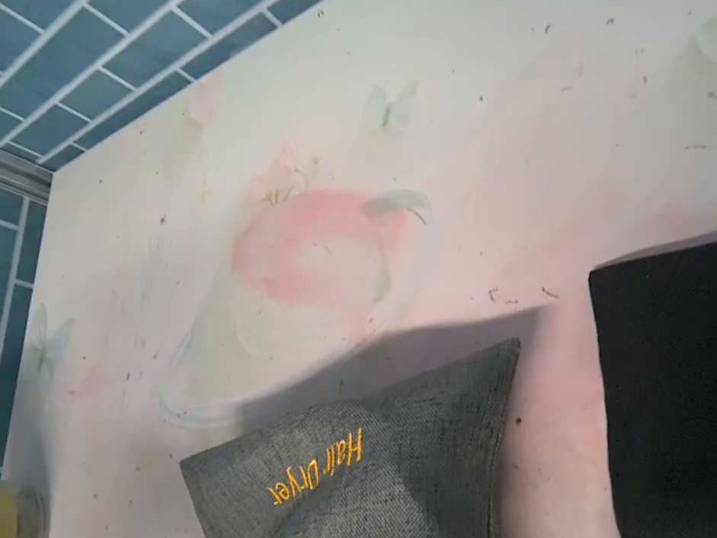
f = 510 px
Report the depth difference of pixel (x=267, y=206) with respect to pixel (x=656, y=475). (Unit: m) Number only.
0.263
From this vantage point, how far off is pixel (x=168, y=165)? (Unit: m) Number only.
0.532
what is distance between pixel (x=48, y=205) and pixel (x=168, y=165)
(Unit: m) Number only.
0.256
What's the depth of pixel (x=131, y=1) in this frame? (Unit: m) Number only.
0.492
